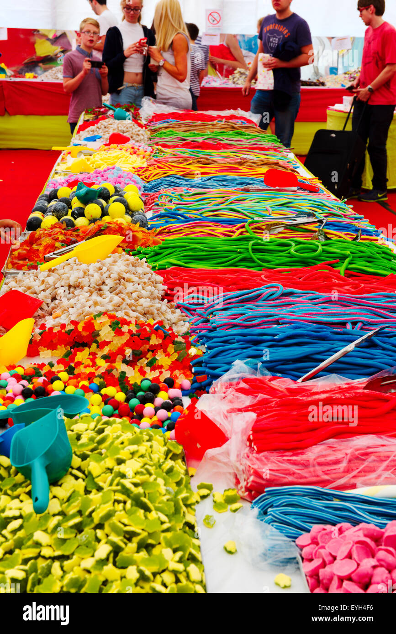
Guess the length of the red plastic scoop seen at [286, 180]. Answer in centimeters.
about 22.8 centimeters

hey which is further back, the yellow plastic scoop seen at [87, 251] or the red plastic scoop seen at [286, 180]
the red plastic scoop

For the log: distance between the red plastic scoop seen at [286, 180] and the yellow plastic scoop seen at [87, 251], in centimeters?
about 108.6 centimeters

